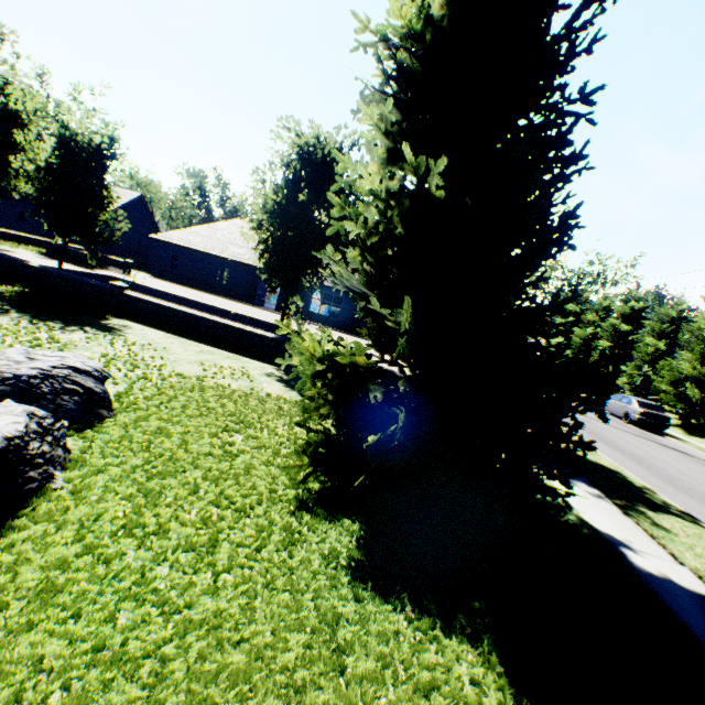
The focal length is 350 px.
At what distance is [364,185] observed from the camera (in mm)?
4707

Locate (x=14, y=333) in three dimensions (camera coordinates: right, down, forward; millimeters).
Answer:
(-6881, -393, 7184)

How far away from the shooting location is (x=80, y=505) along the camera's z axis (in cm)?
320

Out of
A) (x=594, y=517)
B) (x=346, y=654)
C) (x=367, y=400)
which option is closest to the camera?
(x=346, y=654)

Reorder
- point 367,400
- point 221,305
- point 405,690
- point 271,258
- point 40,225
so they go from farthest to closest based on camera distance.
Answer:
point 40,225, point 221,305, point 271,258, point 367,400, point 405,690

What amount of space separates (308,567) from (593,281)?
226 feet

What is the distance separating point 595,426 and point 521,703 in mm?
17580

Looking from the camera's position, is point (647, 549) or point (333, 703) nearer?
point (333, 703)

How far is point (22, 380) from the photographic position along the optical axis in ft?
13.8

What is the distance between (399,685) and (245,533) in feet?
5.81

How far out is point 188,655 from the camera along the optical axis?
221cm

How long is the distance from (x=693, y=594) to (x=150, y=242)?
163 feet

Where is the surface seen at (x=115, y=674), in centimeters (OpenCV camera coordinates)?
(-137, 185, 203)

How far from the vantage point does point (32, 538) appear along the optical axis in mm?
2730

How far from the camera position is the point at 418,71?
4.78 m

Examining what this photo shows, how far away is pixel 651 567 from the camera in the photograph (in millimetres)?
4832

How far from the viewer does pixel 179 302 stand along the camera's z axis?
2258 cm

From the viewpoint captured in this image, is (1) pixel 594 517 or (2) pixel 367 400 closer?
(2) pixel 367 400

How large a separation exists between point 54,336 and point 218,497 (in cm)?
671

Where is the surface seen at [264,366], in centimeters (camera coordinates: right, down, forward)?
(-260, 41, 1046)

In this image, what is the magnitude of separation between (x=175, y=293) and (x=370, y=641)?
24.0m

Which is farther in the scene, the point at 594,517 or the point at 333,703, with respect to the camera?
the point at 594,517

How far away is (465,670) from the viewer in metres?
2.63
